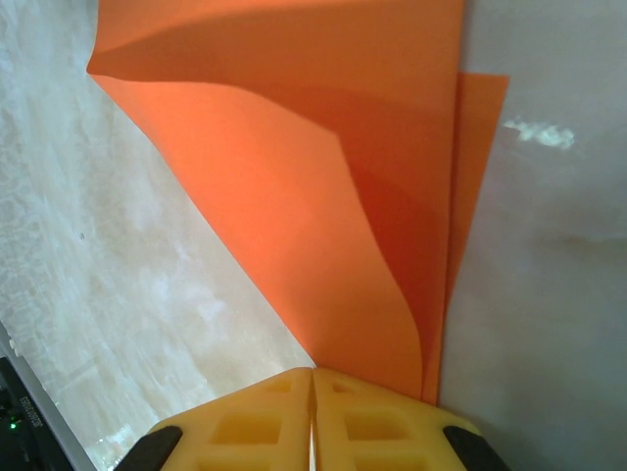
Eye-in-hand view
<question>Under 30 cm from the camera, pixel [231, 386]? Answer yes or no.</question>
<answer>Yes.</answer>
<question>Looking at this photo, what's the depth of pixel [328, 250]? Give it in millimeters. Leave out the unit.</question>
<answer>80</answer>
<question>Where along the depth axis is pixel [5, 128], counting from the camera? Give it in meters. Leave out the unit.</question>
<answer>0.218</answer>
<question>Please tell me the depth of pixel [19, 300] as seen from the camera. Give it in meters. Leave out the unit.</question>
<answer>0.290</answer>
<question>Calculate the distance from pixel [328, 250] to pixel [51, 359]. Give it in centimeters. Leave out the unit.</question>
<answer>27.4</answer>
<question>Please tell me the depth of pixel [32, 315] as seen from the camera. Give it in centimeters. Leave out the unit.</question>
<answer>27.3</answer>
